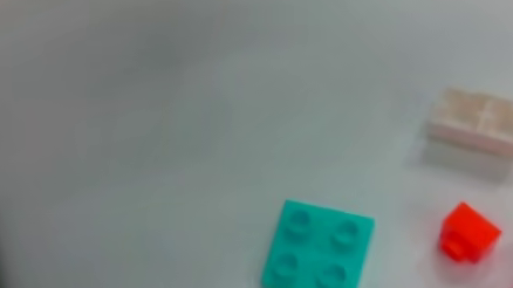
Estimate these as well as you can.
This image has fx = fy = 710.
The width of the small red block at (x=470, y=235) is 1.5 centimeters.
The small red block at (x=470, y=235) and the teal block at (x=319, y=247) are 4.7 centimeters apart.
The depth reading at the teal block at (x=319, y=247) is 23.1 centimeters.
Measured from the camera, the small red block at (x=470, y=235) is 22.0 centimeters away.
